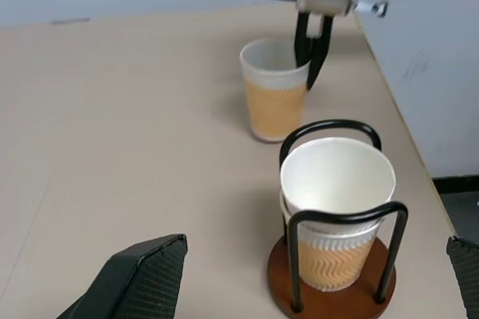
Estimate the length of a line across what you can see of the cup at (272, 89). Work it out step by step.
Actual size ≈ 6.1 cm
Edges: (246, 94), (306, 85)
Size in pixels = √((306 − 246)² + (94 − 85)²) = 61 px
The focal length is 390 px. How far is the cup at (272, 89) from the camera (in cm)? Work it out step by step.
Depth = focal length × actual size ÷ size in pixels = 390 × 6.1 ÷ 61 = 39.0 cm
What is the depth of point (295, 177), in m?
0.273
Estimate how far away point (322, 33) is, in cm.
36.0
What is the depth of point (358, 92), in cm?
48.5
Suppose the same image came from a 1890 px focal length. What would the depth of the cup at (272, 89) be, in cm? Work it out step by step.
Depth = focal length × actual size ÷ size in pixels = 1890 × 6.1 ÷ 61 = 189.0 cm
